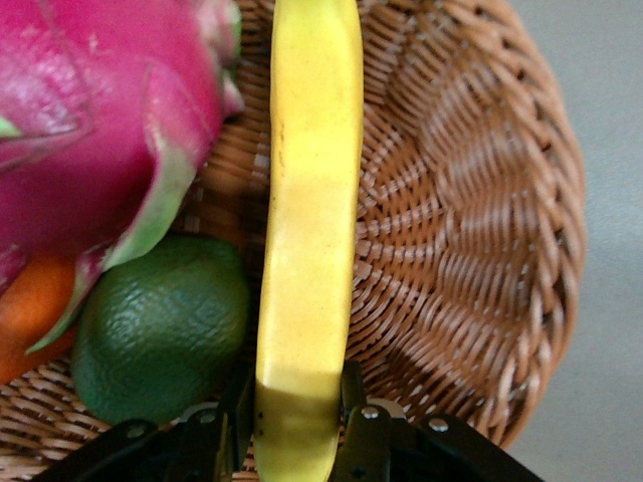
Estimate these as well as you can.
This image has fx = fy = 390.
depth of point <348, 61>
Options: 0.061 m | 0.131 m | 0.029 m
0.131 m
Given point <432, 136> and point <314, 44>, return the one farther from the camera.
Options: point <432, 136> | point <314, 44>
point <432, 136>
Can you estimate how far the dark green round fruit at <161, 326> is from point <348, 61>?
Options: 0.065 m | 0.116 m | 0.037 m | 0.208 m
0.116 m
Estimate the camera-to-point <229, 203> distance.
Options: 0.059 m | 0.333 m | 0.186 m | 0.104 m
0.186 m
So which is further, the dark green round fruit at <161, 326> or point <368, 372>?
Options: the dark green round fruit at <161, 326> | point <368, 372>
point <368, 372>
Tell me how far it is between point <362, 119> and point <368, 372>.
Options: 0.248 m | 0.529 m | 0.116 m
0.116 m
